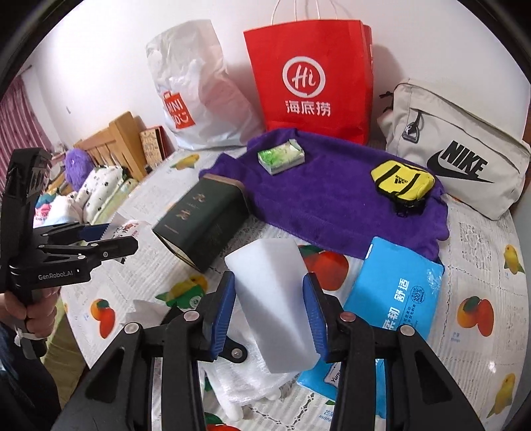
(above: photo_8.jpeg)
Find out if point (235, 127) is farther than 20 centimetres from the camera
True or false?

true

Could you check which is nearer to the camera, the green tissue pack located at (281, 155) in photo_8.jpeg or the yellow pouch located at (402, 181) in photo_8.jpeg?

The yellow pouch is closer.

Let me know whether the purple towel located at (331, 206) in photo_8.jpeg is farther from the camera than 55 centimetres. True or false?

false

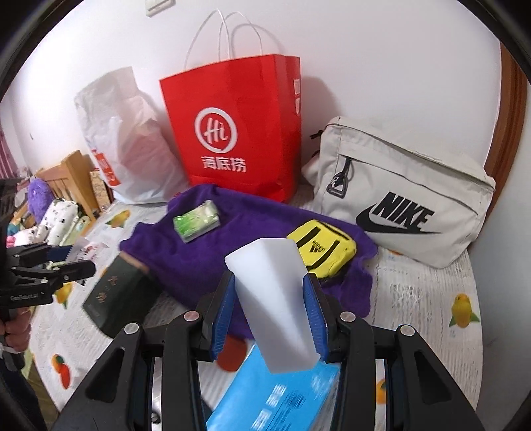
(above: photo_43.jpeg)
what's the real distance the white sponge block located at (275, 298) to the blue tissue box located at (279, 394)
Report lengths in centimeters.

Looks like 11.0 centimetres.

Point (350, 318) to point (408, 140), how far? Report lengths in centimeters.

Straight line: 28.9 centimetres.

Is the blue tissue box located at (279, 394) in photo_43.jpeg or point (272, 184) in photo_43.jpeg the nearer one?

Looks like the blue tissue box located at (279, 394) in photo_43.jpeg.

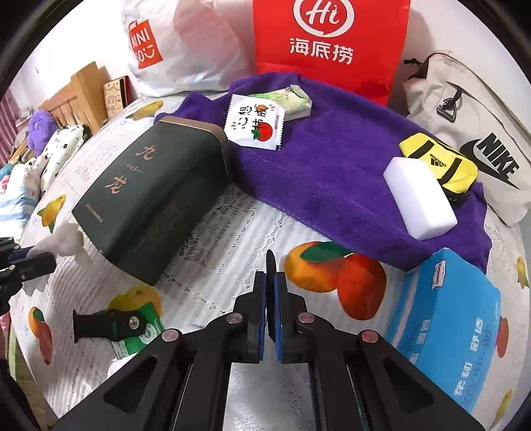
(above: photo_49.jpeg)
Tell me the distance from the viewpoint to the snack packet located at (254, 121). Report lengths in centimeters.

Approximately 19.8 centimetres.

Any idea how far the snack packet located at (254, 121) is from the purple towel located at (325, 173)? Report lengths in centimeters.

About 9.4 centimetres apart.

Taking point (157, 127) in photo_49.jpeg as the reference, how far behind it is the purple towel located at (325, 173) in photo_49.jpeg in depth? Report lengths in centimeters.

Around 4.8 centimetres deeper.

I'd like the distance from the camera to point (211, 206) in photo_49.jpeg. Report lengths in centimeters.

17.0 centimetres from the camera.

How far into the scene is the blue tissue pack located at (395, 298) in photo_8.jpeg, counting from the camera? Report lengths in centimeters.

Depth: 14.0 centimetres.

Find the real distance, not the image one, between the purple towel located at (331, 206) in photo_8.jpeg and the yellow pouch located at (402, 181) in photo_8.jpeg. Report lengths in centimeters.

I'd say 12.5 centimetres.

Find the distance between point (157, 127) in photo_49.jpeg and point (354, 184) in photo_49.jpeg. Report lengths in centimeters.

I'd say 18.8 centimetres.

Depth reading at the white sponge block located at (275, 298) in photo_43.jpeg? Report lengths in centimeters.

The depth is 10.8 centimetres.

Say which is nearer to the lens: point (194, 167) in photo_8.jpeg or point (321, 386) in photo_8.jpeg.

That would be point (321, 386) in photo_8.jpeg.

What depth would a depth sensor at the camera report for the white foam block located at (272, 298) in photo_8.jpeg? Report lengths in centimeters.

Its depth is about 10.9 centimetres.

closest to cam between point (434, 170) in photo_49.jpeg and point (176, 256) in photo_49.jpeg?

Point (176, 256) in photo_49.jpeg, I think.

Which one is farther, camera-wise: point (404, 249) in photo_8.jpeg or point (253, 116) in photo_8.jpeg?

Point (253, 116) in photo_8.jpeg.

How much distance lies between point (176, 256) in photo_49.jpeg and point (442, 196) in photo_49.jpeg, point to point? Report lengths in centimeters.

approx 24.6 centimetres

